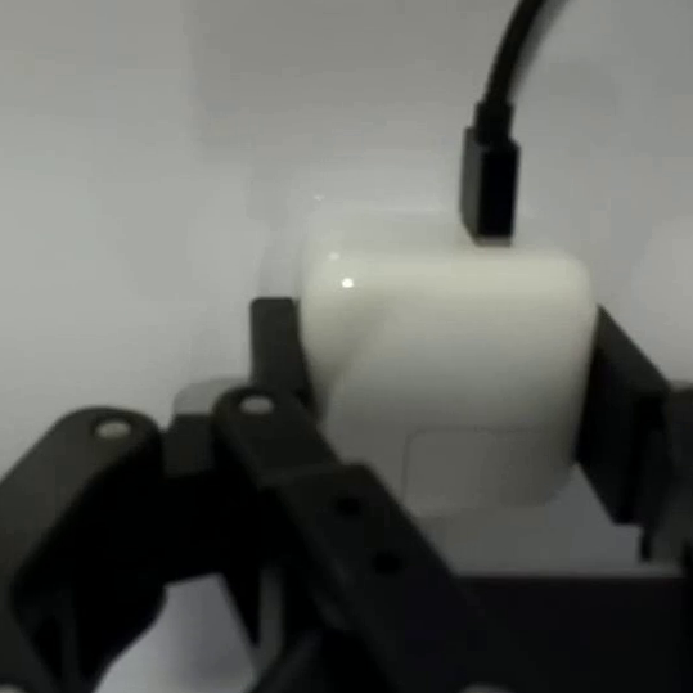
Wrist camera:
1. Give me the width of the glossy white plastic charger block at (446, 322), please. Answer in cm. Format: JSON
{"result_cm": 4.3}
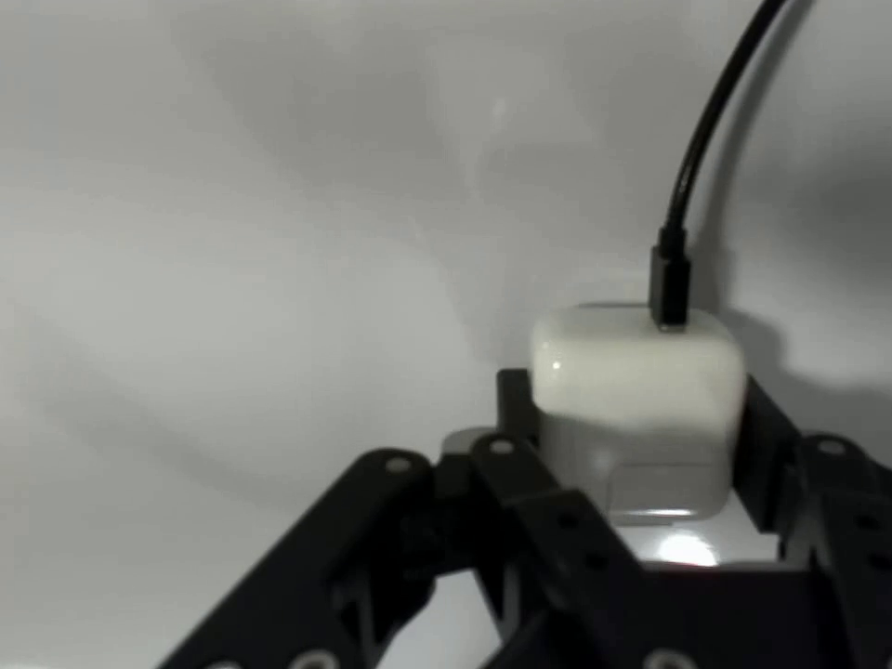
2. Give me the width of the white adapter at (638, 386), please. Answer in cm. Format: JSON
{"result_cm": 4.2}
